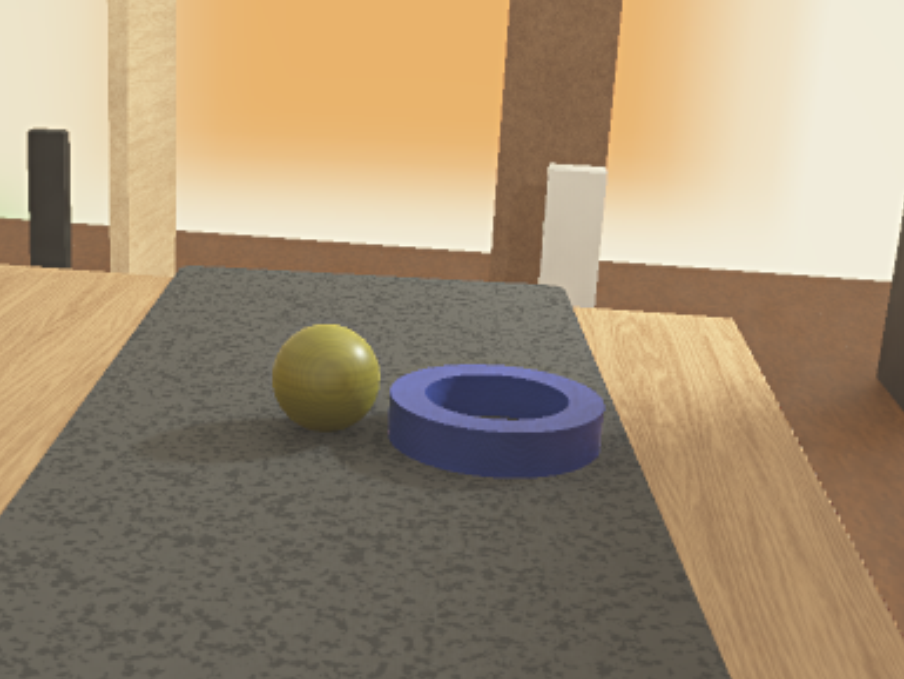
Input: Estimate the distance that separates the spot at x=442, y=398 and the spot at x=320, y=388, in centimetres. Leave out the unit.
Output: 8.5
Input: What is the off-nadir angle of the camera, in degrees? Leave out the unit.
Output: 74
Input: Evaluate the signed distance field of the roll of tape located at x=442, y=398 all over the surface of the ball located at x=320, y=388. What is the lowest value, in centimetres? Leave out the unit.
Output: 0.6
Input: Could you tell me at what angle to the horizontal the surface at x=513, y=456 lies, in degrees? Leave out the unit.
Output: 90
